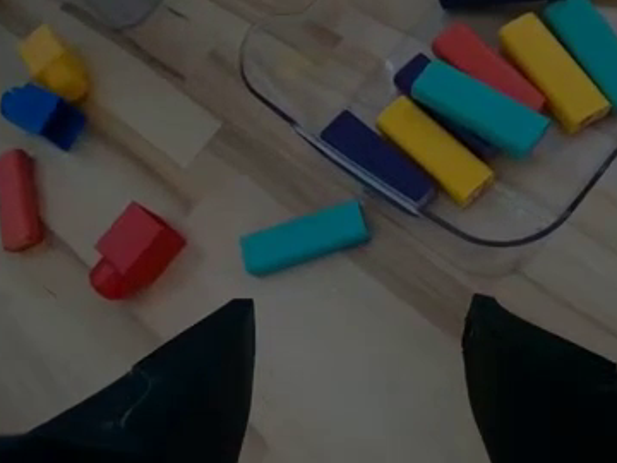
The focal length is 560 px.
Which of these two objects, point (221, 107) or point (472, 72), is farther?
point (221, 107)

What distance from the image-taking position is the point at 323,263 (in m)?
0.336

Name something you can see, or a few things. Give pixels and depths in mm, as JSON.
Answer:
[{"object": "loose cyan block", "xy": [300, 237], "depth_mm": 329}]

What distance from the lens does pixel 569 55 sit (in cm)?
31.7

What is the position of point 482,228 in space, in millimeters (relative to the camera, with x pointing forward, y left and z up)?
(316, -99, 2)

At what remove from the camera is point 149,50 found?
1.388 ft

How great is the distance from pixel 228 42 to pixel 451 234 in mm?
216

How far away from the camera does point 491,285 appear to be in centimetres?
30.6

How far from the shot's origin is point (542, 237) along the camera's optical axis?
1.002 ft

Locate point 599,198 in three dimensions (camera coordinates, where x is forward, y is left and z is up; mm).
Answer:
(303, -160, 18)

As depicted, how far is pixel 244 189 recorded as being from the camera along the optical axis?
365 millimetres

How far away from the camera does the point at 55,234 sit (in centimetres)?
39.6

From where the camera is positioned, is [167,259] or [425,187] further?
[167,259]

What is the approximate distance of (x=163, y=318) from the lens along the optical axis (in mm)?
353

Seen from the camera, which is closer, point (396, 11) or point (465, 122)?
point (465, 122)

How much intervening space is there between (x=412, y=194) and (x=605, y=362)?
245 mm

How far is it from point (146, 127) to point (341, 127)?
0.152 m

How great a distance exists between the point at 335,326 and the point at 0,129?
0.318 meters
